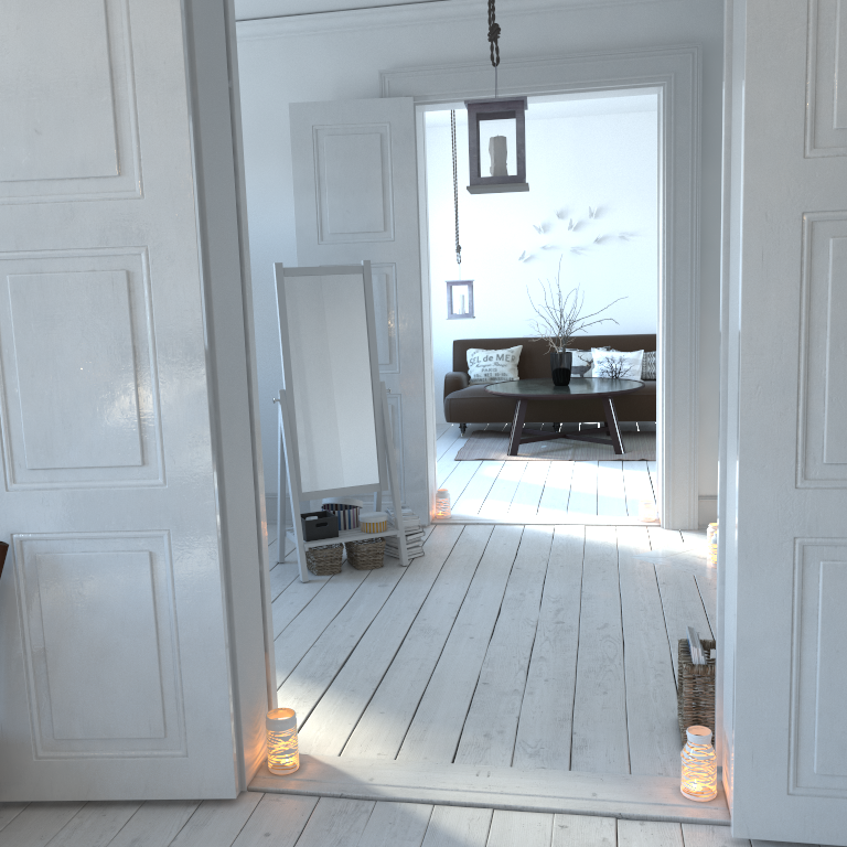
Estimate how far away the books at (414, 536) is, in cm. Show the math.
Edge pixels: (387, 541), (423, 530)
Real size ≈ 19.0 cm
Size in the image = sqrt((423 - 387)^2 + (541 - 530)^2) = 38 px
Focal length ≈ 980 px
Depth = focal length * real size / size in the image = 980 * 19.0 / 38 = 490.0 cm
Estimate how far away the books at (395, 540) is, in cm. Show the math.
Edge pixels: (385, 540), (422, 540)
Real size ≈ 19.1 cm
Size in the image = 422 - 385 = 37 px
Depth = focal length * real size / size in the image = 980 * 19.1 / 37 = 505.9 cm
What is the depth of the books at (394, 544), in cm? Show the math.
Edge pixels: (385, 543), (424, 543)
Real size ≈ 19.8 cm
Size in the image = 424 - 385 = 39 px
Depth = focal length * real size / size in the image = 980 * 19.8 / 39 = 497.5 cm
